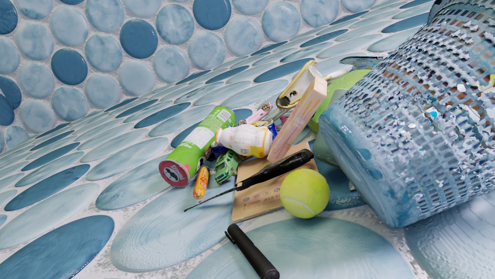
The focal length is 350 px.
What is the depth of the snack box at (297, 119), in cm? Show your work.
Opposite edges: (325, 79), (270, 162)
Real size across the view ≈ 17.8 cm
Size in pixels = √((325 - 270)² + (162 - 79)²) = 100 px
Distance = focal length × real size / size in pixels = 350 × 17.8 / 100 = 62.3 cm
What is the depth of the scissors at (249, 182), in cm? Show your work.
Opposite edges: (184, 210), (312, 153)
Real size across the view ≈ 21.7 cm
Size in pixels = √((312 - 184)² + (210 - 153)²) = 140 px
Distance = focal length × real size / size in pixels = 350 × 21.7 / 140 = 54.2 cm
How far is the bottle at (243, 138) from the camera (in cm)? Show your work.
Opposite edges: (215, 135), (272, 142)
Real size across the view ≈ 11.3 cm
Size in pixels = √((272 - 215)² + (142 - 135)²) = 57 px
Distance = focal length × real size / size in pixels = 350 × 11.3 / 57 = 69.4 cm
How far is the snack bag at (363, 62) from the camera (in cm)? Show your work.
Opposite edges: (339, 61), (381, 60)
Real size across the view ≈ 10.1 cm
Size in pixels = √((381 - 339)² + (61 - 60)²) = 42 px
Distance = focal length × real size / size in pixels = 350 × 10.1 / 42 = 84.2 cm
